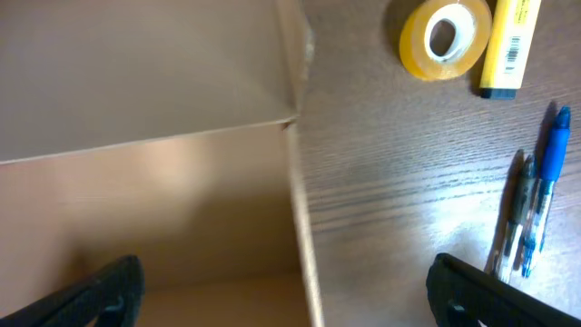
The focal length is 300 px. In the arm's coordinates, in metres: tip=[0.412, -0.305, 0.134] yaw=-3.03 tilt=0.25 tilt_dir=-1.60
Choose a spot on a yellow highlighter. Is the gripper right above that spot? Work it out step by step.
Yellow highlighter: pixel (513, 42)
Spot straight below the gripper: (284, 170)
Error right in the image ~ 0.157 m
Error up in the image ~ 0.095 m
Image right, in the arm's axes = (cos(yaw), sin(yaw)) = (cos(-3.03), sin(-3.03)) = (-0.994, -0.111)
Image up, in the arm's axes = (-sin(yaw), cos(yaw)) = (0.111, -0.994)
Move = error right * image right + error up * image up = 0.157 * (-0.994, -0.111) + 0.095 * (0.111, -0.994) = (-0.146, -0.112) m
Goal = tip + move = (0.412, -0.305) + (-0.146, -0.112) = (0.266, -0.417) m
Distance to move = sqrt((-0.146)**2 + (-0.112)**2) = 0.184 m
Lined up (within 0.02 m)? 0.184 >= 0.02, so no
